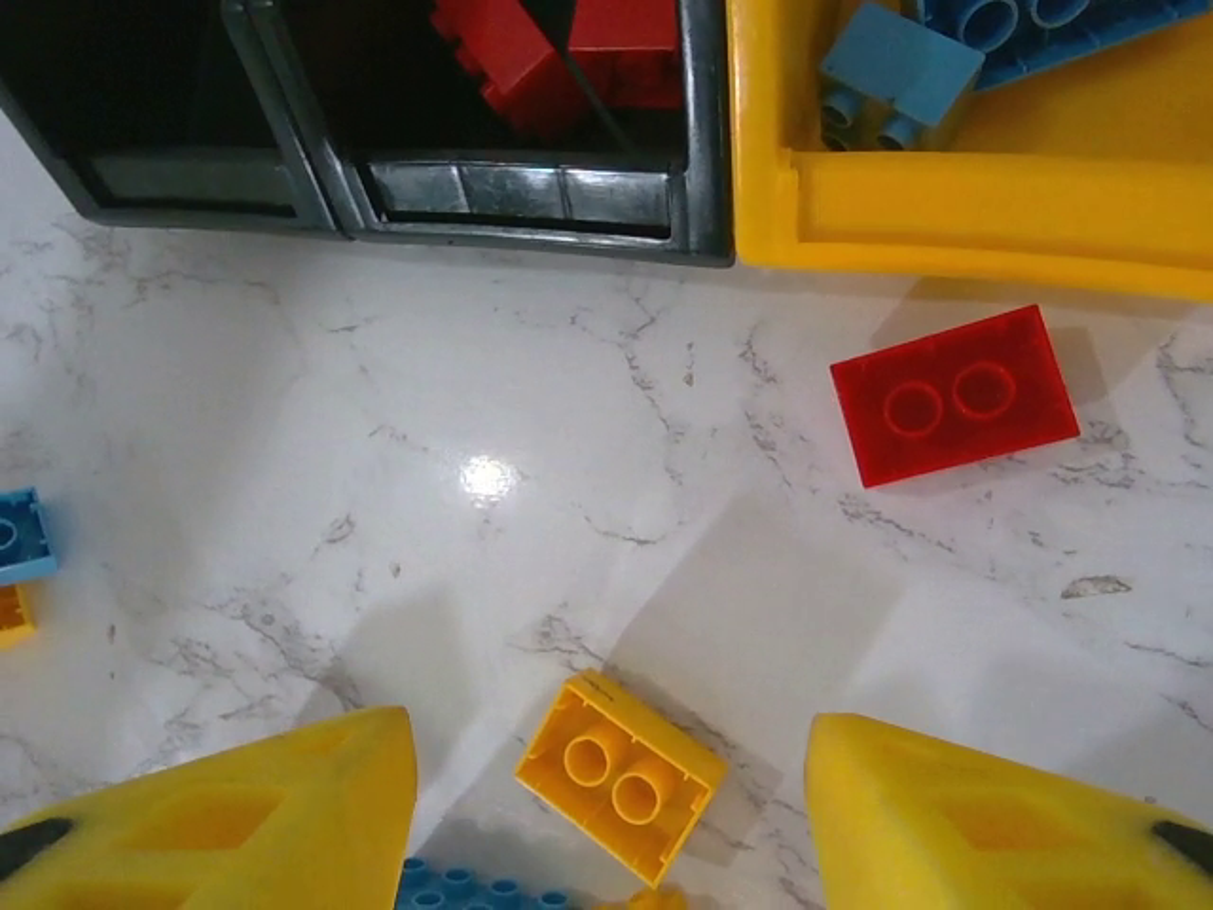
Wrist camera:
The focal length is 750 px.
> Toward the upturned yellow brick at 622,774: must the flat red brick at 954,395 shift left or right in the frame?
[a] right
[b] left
[b]
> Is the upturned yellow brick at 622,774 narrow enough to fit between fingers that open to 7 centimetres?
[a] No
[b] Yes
[b]
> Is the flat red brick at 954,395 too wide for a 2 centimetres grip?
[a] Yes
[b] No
[a]
